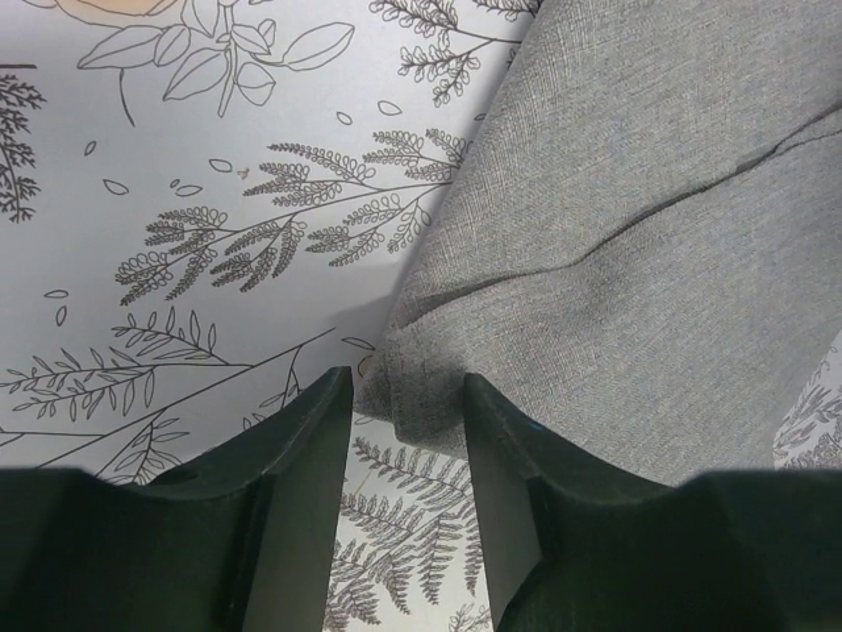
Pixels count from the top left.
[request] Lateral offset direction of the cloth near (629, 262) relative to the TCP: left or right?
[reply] right
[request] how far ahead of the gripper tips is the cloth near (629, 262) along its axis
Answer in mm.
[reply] 46
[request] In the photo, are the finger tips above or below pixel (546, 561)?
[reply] above
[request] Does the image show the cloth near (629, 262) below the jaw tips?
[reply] no
